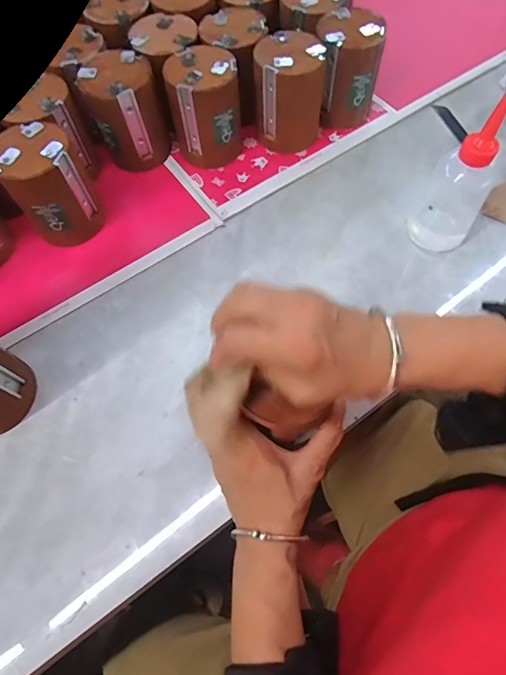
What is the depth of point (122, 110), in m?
0.440
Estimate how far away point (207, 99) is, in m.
0.438
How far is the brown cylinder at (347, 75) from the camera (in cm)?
49.7
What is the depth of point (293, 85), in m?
0.445
